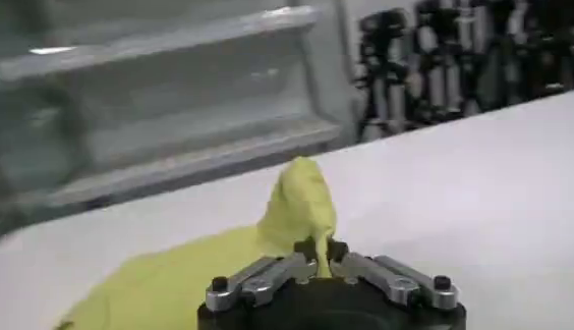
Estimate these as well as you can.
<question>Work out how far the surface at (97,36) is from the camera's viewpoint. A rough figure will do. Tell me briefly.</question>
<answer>Roughly 1237 millimeters.</answer>
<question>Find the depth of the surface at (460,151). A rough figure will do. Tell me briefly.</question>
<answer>It's roughly 502 millimeters from the lens.</answer>
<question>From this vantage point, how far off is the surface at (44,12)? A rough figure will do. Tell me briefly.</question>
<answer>1192 millimeters from the camera.</answer>
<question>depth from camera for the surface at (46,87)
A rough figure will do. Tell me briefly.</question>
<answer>Its depth is about 1180 millimeters.</answer>
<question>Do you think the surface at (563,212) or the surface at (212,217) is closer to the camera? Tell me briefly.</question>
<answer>The surface at (563,212) sits closer.</answer>
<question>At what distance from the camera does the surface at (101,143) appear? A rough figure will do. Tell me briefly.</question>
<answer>Around 1298 millimeters.</answer>
